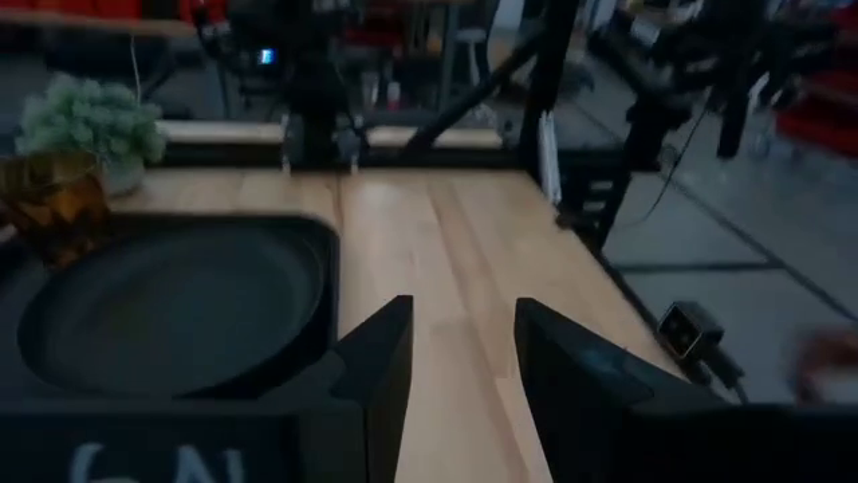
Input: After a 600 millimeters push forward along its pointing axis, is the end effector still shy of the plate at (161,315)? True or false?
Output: false
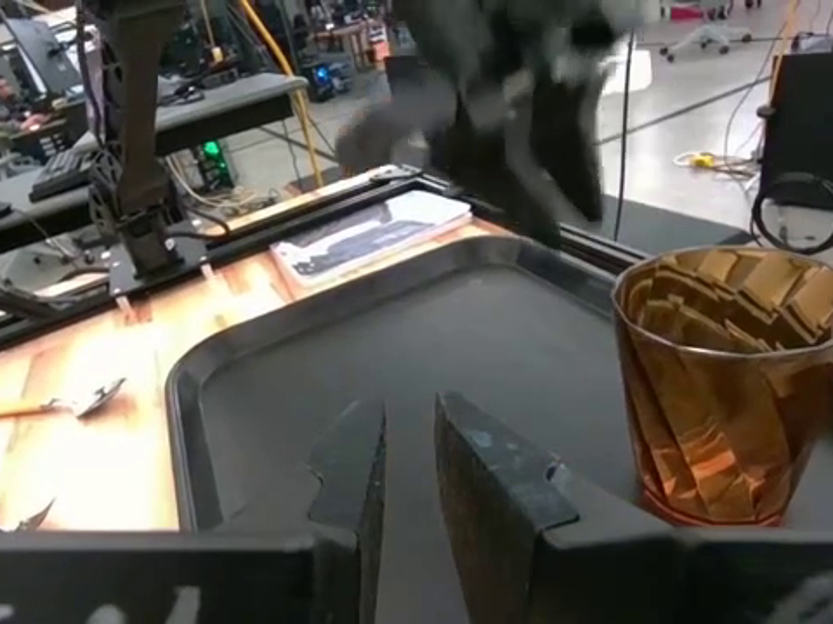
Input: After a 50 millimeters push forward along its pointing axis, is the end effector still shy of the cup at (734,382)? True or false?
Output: true
